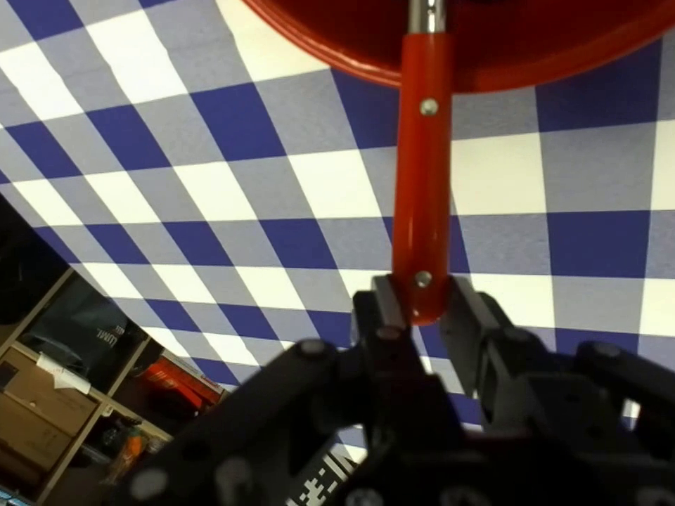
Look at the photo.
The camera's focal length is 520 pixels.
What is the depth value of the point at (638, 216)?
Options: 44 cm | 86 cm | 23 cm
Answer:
23 cm
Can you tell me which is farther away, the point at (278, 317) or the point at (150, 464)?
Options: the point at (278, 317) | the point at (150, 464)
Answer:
the point at (278, 317)
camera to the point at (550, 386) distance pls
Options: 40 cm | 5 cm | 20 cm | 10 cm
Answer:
10 cm
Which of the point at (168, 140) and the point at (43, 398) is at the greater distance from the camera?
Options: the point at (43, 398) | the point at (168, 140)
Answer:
the point at (43, 398)
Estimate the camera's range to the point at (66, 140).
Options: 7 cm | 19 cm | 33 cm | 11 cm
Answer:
33 cm
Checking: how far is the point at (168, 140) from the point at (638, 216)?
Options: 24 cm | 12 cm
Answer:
24 cm
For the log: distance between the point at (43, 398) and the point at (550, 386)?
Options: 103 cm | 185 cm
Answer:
185 cm
